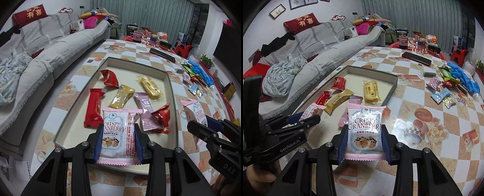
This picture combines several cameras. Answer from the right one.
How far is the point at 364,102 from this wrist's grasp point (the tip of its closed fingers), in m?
0.12

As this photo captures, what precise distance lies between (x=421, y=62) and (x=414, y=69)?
9.2 cm

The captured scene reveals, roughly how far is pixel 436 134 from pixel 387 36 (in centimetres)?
249.1

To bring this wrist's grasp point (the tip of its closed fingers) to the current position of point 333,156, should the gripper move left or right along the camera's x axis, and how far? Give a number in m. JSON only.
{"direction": "left", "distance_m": 0.027}

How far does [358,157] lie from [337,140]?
0.121ft

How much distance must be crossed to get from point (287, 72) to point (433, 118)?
107.7cm

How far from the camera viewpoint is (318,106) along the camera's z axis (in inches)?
6.75

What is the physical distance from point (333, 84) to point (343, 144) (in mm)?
271

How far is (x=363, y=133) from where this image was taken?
0.10 meters

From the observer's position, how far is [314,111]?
160 mm

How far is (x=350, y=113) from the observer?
119 mm

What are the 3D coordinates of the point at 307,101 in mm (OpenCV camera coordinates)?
(-176, -4, 248)

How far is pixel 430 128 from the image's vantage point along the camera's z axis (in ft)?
0.56

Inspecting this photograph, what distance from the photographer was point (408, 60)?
1.255 feet

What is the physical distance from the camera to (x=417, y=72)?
311 mm

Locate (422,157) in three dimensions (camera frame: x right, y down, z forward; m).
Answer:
(0.051, 0.047, 0.059)

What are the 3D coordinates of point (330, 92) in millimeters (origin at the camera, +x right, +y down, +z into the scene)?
(-109, -33, 276)

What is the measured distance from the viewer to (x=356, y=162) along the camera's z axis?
6.10 inches

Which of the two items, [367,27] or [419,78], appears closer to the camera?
[419,78]

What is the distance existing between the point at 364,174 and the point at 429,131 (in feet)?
0.55

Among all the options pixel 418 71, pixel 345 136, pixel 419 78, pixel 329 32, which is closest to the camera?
pixel 345 136

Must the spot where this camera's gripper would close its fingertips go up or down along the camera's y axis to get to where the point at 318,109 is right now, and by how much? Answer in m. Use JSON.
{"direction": "up", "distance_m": 0.024}

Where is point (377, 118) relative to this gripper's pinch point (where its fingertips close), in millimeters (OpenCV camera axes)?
(14, -18, -17)

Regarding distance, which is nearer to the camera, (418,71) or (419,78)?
(419,78)

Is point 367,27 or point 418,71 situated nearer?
point 418,71

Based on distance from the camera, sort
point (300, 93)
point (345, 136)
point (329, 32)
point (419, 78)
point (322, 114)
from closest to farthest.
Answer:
point (345, 136), point (322, 114), point (419, 78), point (300, 93), point (329, 32)

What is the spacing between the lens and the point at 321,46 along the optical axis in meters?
1.23
